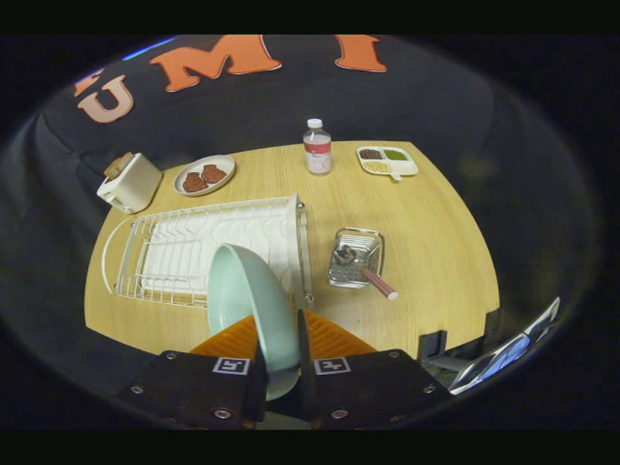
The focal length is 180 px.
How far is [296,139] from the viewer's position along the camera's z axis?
1.930 ft

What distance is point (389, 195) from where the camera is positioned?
0.439m

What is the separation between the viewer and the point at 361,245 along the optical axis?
362 millimetres

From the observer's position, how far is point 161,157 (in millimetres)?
508

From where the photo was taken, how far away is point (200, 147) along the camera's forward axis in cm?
53.4

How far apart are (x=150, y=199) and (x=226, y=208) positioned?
1.098ft

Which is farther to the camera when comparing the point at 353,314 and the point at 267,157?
the point at 267,157

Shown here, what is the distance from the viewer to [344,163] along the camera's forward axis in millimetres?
503

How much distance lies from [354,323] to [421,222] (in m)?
0.287

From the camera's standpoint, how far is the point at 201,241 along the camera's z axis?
0.378m

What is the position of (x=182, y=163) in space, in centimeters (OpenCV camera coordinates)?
(-49.0, -28.9, 56.0)

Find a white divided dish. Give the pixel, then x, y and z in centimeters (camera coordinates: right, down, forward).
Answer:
(387, 161), at (23.7, -20.8, 48.3)

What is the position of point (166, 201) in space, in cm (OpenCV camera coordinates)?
(-45.7, -11.0, 45.6)

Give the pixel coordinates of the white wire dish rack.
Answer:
(201, 248)

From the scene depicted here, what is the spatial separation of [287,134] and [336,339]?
62.8 centimetres

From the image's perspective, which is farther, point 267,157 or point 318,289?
point 267,157

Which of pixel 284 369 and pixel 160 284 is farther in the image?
pixel 160 284

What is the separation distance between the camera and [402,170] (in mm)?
475

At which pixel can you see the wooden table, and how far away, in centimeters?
[427,245], 36.8 centimeters

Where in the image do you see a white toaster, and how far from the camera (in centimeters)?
(129, 182), 33.9 centimeters

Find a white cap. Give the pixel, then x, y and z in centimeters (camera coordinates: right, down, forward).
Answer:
[315,123], at (2.4, -25.1, 37.4)

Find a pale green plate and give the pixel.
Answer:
(247, 303)

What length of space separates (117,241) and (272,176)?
2.011 ft
